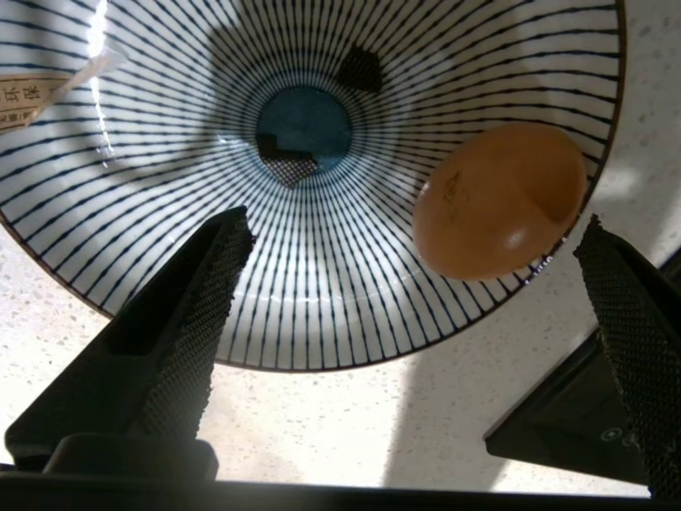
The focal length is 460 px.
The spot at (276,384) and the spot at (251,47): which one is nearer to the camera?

the spot at (251,47)

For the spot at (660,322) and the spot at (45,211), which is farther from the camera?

the spot at (45,211)

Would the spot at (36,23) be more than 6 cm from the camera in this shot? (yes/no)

yes

